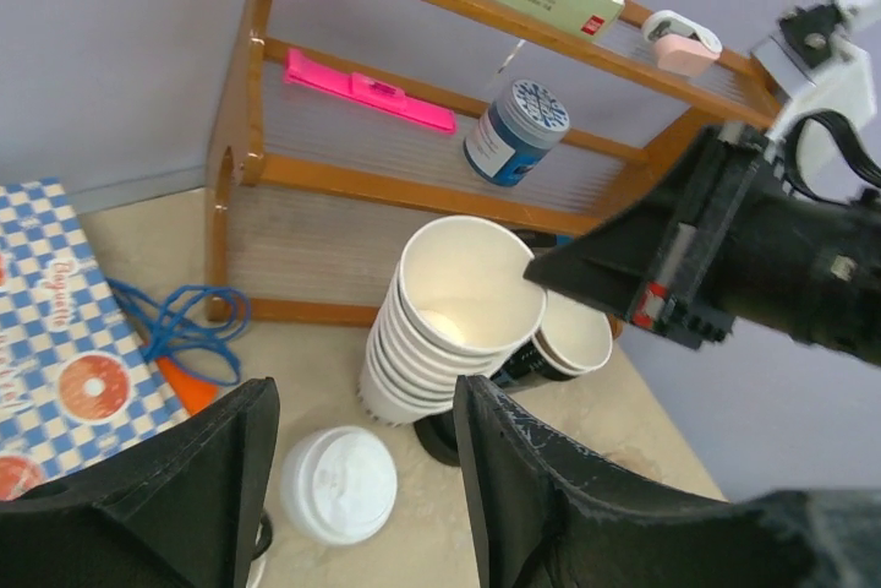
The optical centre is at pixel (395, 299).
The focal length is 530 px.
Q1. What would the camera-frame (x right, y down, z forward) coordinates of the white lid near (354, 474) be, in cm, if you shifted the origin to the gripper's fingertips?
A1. (-2.5, 11.2, 26.3)

